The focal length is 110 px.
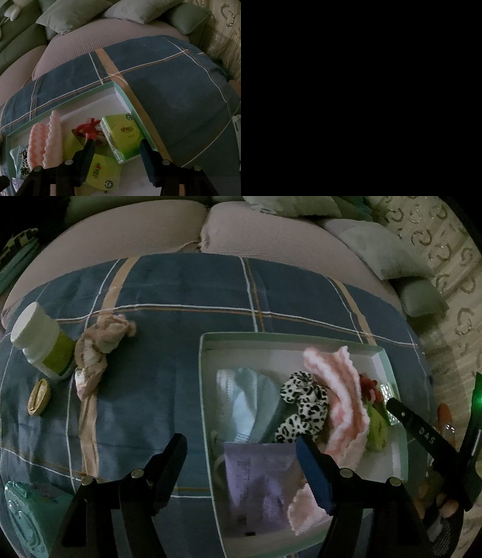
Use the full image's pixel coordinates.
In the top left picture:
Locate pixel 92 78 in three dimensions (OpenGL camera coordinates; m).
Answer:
(-0.064, 0.046, -0.247)

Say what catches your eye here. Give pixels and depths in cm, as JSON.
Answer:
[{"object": "green tissue pack", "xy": [123, 134], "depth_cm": 12.3}]

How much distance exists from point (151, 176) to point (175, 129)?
4.49 inches

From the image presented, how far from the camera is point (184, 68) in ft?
0.73

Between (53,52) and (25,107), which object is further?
(53,52)

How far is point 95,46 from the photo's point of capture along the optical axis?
14.31 inches

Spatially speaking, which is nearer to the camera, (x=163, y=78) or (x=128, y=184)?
(x=128, y=184)

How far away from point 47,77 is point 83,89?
0.551 feet

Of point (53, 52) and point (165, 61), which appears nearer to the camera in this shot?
point (165, 61)

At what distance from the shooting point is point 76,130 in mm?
152

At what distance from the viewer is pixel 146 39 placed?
334 mm

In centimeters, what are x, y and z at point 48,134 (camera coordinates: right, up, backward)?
(-10.4, -4.9, -12.8)

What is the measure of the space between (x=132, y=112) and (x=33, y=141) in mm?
160

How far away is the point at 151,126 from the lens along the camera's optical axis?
0.537ft

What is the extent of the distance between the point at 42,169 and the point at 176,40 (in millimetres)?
418

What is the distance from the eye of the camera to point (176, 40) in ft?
0.97

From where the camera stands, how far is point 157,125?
164mm

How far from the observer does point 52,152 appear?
0.370 ft
